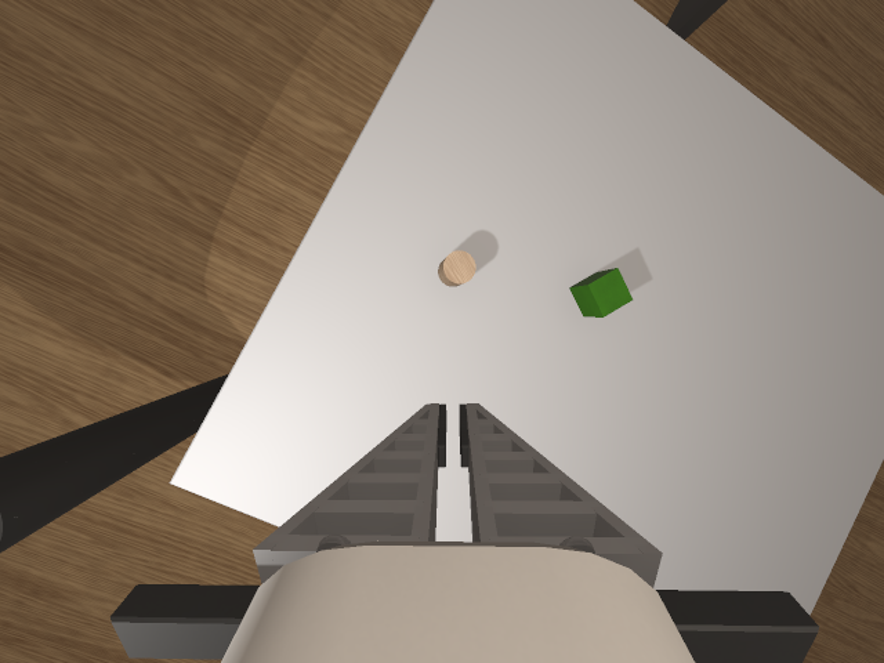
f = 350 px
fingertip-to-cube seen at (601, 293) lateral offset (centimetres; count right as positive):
+17
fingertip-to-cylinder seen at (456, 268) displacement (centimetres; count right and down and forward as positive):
(+1, +0, +27)
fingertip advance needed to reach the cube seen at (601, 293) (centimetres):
29
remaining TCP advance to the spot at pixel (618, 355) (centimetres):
31
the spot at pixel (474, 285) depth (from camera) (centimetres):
41
